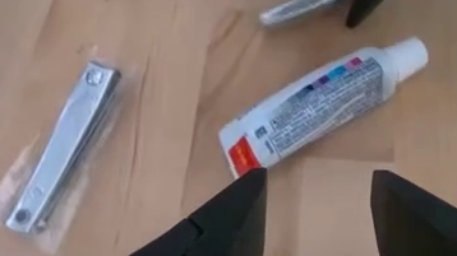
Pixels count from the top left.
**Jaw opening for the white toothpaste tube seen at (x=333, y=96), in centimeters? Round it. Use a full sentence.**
Measured across, the white toothpaste tube seen at (x=333, y=96) comes to 3 centimeters.

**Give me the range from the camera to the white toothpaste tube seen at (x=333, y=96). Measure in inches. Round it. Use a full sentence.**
From the lens, the white toothpaste tube seen at (x=333, y=96) is about 7 inches away.

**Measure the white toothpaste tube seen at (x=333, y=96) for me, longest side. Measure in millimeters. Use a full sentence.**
Judging from the image, the white toothpaste tube seen at (x=333, y=96) is about 101 millimeters long.

